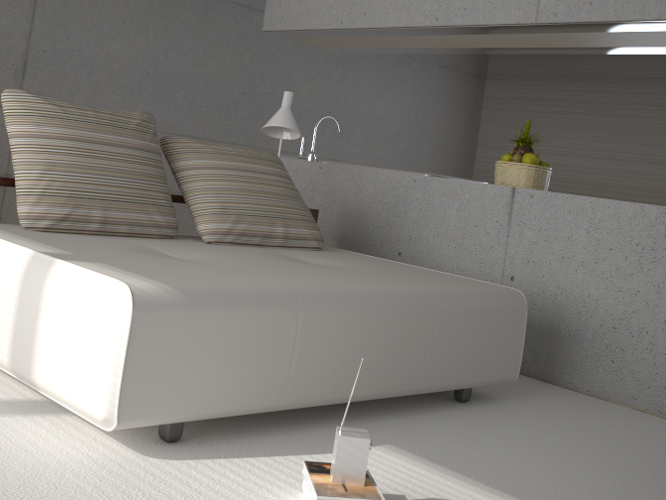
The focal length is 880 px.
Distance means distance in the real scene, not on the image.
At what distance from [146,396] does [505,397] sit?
6.83ft

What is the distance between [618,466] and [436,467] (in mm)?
787

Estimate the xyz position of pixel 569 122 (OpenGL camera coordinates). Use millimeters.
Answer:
(2563, 1370, -9315)

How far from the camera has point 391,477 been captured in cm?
292

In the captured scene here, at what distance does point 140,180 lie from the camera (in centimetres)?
414

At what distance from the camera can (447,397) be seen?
4.12m

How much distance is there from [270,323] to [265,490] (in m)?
0.59

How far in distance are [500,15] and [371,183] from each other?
1.40m

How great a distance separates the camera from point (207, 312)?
2861 mm

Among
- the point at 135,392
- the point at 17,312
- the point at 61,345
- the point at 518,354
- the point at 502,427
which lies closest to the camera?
the point at 135,392

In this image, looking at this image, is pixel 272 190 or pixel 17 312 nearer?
pixel 17 312

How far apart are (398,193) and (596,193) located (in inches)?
165

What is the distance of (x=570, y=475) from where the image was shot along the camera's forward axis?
319 cm

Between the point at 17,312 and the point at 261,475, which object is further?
the point at 17,312

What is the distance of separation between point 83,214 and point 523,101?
22.5ft

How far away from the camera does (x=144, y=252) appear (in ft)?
11.9

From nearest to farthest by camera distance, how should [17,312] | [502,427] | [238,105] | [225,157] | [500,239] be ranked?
[17,312], [502,427], [225,157], [500,239], [238,105]

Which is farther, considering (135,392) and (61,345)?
(61,345)

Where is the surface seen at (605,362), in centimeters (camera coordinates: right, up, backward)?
(139, -57, -453)

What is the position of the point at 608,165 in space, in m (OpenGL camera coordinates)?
(2.86, 0.87, -8.98)

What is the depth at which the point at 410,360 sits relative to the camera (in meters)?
3.60

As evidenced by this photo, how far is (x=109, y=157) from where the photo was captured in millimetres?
4053

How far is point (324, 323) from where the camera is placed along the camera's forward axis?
3231 mm
